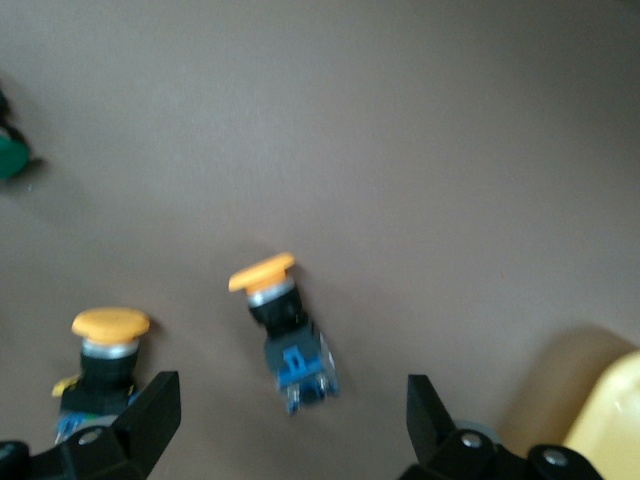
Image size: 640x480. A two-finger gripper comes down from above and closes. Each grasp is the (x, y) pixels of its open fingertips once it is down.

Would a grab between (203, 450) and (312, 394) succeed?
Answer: No

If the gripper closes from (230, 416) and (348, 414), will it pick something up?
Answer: No

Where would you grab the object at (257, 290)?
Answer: [[248, 345], [331, 313]]

